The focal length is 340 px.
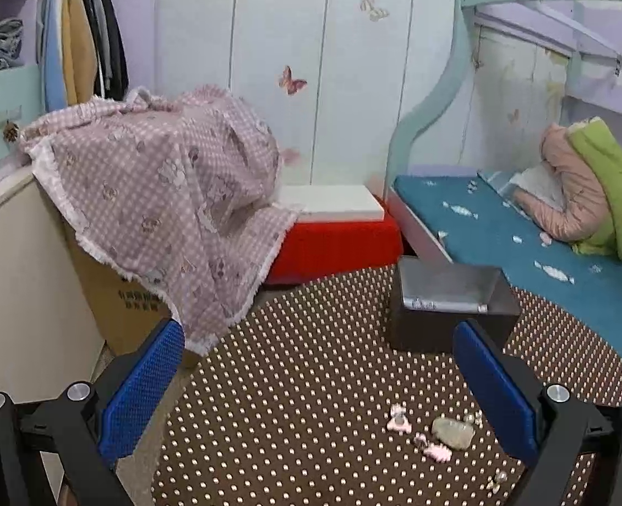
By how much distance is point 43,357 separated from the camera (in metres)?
0.68

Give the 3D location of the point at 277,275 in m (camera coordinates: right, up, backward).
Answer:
(-0.144, -0.098, -1.439)

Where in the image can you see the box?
[451, 310]

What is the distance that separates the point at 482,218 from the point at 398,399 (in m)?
1.22

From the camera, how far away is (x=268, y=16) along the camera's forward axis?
3.837ft

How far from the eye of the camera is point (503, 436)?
0.07 meters

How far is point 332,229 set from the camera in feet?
4.46

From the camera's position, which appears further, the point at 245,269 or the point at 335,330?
the point at 245,269

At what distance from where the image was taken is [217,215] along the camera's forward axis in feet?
3.29

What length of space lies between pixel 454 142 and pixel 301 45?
3.014ft

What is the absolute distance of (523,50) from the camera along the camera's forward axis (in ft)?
4.30

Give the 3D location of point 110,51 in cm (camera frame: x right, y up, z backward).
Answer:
(-77.4, 74.2, -94.4)

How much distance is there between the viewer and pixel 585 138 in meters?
1.03

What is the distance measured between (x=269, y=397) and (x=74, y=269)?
915 millimetres

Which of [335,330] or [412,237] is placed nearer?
[335,330]

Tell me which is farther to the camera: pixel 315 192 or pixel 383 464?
pixel 315 192

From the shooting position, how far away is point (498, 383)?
0.253 feet

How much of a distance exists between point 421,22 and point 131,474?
2.09 m
